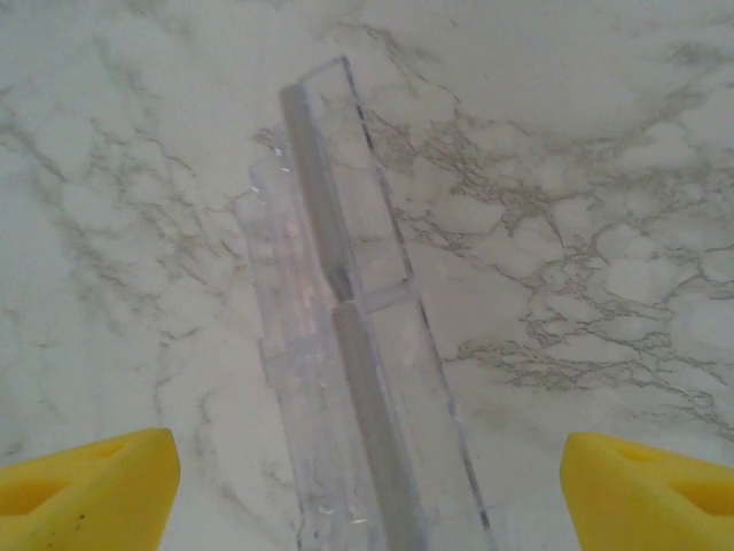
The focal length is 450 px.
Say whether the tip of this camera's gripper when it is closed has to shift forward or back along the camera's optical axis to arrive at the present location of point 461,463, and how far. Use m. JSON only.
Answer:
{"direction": "forward", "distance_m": 0.138}

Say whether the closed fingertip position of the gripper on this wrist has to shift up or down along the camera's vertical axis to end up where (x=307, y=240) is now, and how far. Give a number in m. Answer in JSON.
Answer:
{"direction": "up", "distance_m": 0.060}

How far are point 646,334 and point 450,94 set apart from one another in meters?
0.176

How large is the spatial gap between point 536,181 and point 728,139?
96mm

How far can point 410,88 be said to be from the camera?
288 mm

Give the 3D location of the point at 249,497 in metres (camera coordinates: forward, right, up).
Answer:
(0.257, -0.067, -0.125)

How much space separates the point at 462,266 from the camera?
0.833 ft

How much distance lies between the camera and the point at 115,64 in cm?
36.8

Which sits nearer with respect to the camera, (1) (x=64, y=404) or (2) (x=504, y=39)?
(2) (x=504, y=39)

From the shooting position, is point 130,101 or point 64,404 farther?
point 130,101

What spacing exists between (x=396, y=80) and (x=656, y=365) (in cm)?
22.3

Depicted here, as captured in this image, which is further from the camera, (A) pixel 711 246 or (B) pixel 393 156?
(B) pixel 393 156

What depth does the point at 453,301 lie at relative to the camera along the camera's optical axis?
251 mm

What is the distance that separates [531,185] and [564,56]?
8.3 cm

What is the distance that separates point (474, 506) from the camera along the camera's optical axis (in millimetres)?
225

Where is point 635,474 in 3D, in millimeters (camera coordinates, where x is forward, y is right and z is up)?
(70, 42, -31)

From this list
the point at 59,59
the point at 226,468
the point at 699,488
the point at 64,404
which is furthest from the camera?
the point at 59,59

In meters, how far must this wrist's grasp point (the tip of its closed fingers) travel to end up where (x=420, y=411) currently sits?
0.156

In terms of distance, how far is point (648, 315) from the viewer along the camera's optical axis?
22.3 centimetres

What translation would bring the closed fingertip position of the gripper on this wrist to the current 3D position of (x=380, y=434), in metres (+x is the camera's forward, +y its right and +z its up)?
(0.067, 0.004, -0.019)

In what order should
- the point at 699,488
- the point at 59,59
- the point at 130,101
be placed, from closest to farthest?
the point at 699,488 < the point at 130,101 < the point at 59,59

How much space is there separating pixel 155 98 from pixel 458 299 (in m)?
0.280

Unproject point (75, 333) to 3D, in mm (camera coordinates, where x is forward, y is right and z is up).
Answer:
(317, -207, -38)

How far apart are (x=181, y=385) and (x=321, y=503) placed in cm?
11.5

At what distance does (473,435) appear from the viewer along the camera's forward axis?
0.764ft

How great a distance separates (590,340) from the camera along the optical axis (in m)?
0.228

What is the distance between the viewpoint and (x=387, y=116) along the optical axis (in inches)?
11.35
